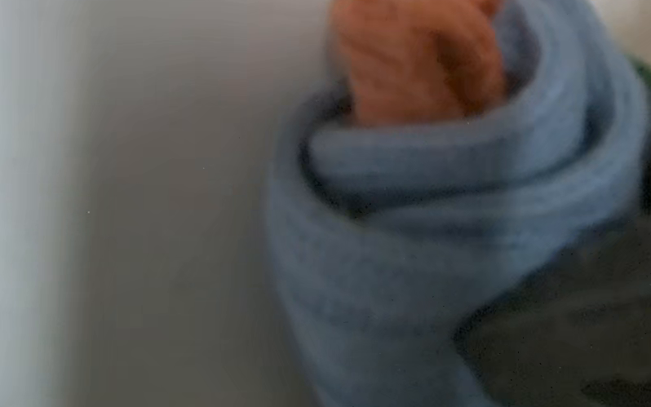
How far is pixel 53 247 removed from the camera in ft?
0.239

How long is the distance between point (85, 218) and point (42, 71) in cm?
1.6

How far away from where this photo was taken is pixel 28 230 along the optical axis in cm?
7.1

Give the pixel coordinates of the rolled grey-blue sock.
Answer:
(418, 272)

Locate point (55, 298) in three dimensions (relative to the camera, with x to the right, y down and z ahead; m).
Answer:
(-0.028, 0.008, 0.075)

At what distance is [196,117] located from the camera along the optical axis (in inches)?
2.90

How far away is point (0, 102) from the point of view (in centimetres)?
6.5

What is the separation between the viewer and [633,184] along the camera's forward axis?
0.055 metres

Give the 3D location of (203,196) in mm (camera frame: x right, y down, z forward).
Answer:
(-14, -1, 78)

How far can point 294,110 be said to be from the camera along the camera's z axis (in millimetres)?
76

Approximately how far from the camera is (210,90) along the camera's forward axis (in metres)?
0.073

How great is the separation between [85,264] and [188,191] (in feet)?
0.040

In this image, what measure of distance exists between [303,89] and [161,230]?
0.023 meters

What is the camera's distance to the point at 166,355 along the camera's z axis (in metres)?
0.084
